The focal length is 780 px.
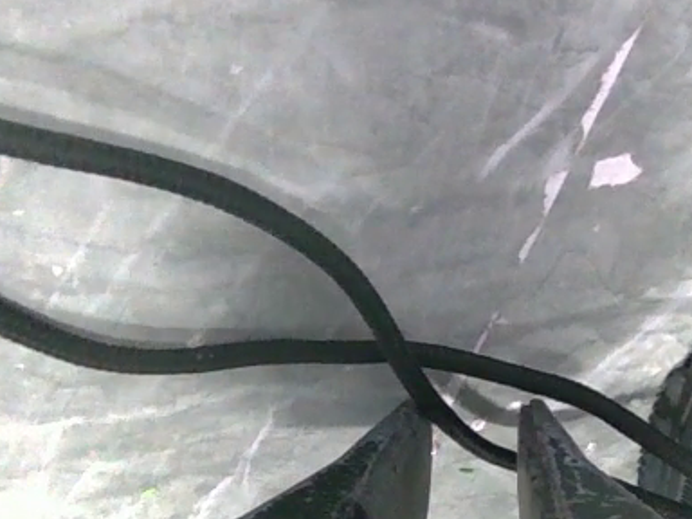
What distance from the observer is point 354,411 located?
0.147m

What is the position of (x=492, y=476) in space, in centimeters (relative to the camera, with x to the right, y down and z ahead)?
(3.2, 4.8, 16.6)

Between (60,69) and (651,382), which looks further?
(651,382)

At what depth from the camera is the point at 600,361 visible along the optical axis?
150 mm

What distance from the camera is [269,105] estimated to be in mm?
110

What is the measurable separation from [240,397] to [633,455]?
0.092 meters

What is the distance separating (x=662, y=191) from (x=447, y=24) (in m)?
0.050

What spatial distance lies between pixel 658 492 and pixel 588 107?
0.293 ft

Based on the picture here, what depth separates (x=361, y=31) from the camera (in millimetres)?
105

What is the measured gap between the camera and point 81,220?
116 millimetres

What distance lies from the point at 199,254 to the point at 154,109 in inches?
0.92

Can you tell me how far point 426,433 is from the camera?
0.142m

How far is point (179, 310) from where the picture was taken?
0.417 ft

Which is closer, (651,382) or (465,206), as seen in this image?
(465,206)

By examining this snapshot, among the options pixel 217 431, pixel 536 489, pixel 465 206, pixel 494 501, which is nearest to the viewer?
pixel 536 489

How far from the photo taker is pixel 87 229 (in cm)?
11.7

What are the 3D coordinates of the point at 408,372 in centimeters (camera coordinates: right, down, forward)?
(1.1, 2.0, 13.9)

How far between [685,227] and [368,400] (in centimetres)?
6.6

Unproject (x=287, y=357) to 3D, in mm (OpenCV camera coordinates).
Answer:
(-9, 17, 135)

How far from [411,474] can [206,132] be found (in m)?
0.058

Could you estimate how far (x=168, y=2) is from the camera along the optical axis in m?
0.100

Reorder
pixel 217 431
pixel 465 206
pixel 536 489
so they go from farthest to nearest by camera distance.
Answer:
pixel 217 431 → pixel 465 206 → pixel 536 489

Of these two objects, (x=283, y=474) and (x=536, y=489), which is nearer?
(x=536, y=489)
